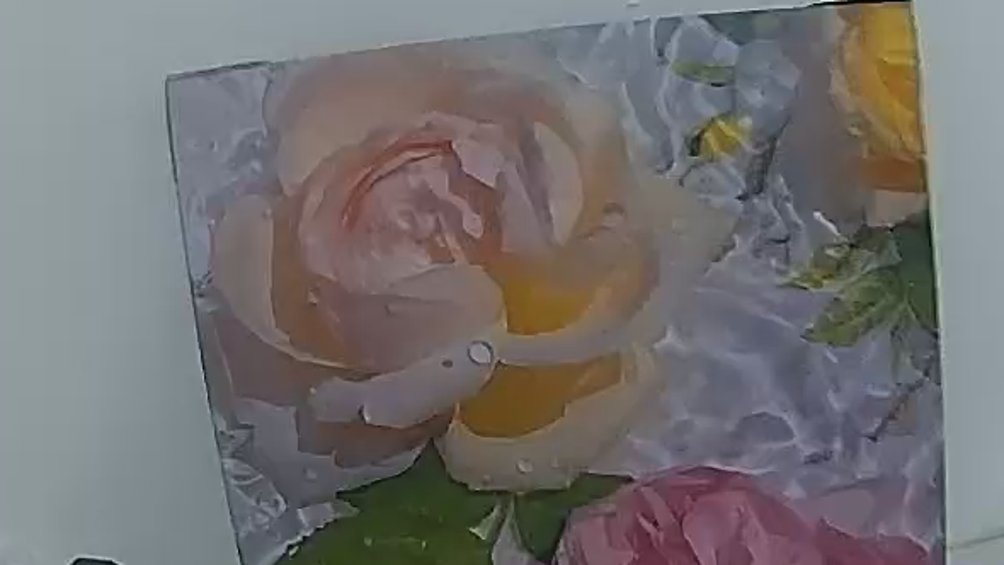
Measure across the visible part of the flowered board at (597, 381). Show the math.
Physical size ≈ 29.8 cm
Edge pixels: (215, 426), (936, 342)
Size in the image = √((936 − 215)² + (426 − 342)²) = 726 px
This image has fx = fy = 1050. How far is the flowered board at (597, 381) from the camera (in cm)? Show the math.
Depth = focal length × physical size / size in the image = 1050 × 29.8 / 726 = 43.1 cm
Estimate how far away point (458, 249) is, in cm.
39.9
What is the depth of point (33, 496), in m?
0.428
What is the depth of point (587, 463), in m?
0.412
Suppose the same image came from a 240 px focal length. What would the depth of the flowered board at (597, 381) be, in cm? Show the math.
Depth = focal length × physical size / size in the image = 240 × 29.8 / 726 = 9.9 cm
